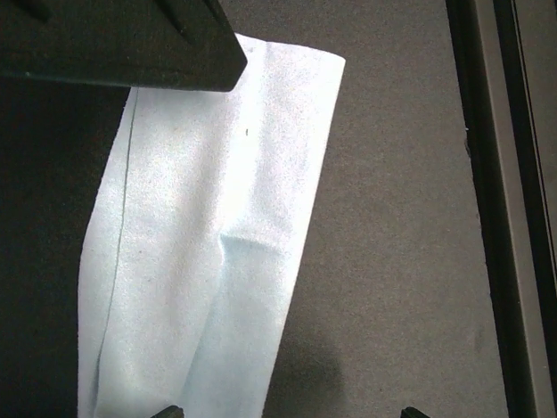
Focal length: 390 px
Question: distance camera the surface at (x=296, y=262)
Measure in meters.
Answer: 0.130

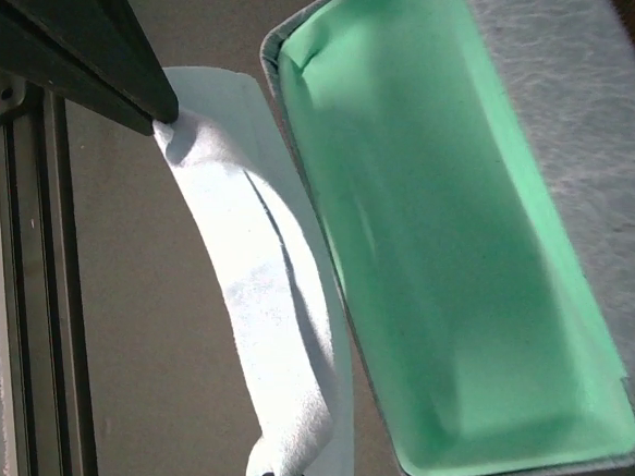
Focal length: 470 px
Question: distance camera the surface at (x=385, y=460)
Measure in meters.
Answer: 0.167

